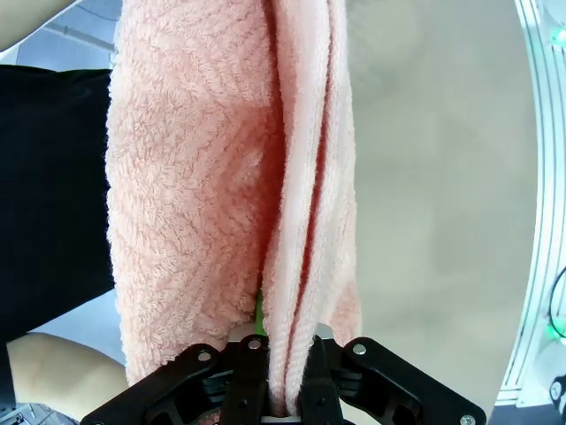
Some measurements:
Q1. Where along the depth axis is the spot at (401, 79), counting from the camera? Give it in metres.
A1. Approx. 0.436 metres.

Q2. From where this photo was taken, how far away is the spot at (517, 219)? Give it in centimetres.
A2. Approx. 40.1 centimetres.

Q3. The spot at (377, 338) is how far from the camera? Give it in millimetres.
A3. Approx. 487 millimetres.

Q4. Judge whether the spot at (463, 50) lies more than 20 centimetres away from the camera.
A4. Yes.

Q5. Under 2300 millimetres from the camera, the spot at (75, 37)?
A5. Yes.

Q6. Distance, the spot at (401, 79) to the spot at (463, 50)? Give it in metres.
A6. Approx. 0.119 metres.

